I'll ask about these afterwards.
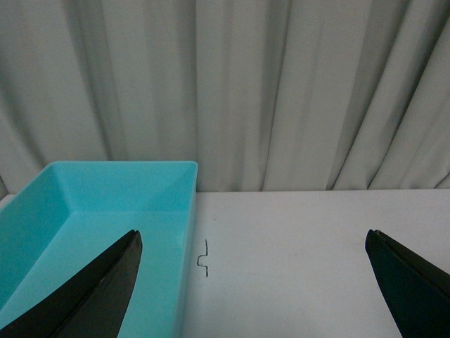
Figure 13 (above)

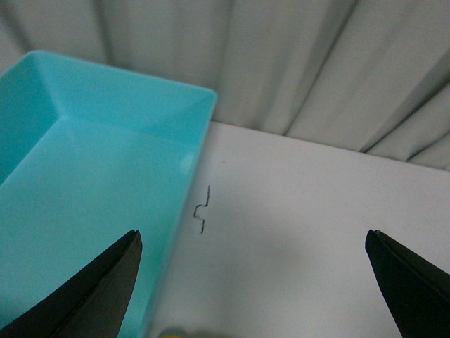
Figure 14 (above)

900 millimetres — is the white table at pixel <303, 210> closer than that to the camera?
Yes
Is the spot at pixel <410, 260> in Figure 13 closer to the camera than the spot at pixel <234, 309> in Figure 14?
Yes
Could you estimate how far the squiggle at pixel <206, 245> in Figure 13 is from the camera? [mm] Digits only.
436
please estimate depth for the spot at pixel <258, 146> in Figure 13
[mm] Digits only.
496
